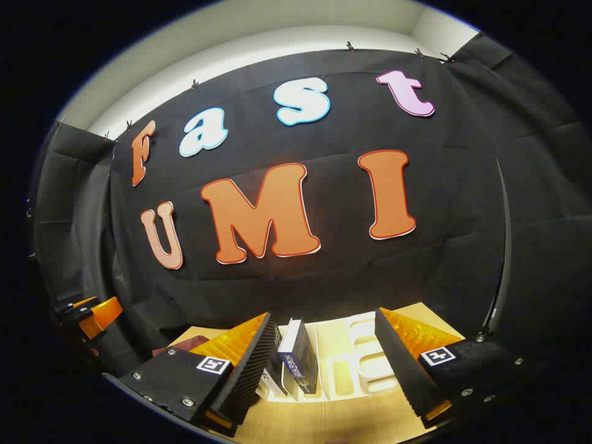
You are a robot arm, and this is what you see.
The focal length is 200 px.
Question: Say the depth of the spot at (369, 370). In m, please.
Answer: 0.264 meters.

Question: Say the depth of the books at (295, 361). In m, please.
Answer: 0.289 meters.

Question: Say the depth of the spot at (337, 118). In m, please.
Answer: 0.502 meters.

Question: Say the depth of the spot at (254, 225). In m, please.
Answer: 0.572 meters.

Question: Say the depth of the spot at (362, 316). In m, please.
Answer: 0.433 meters.

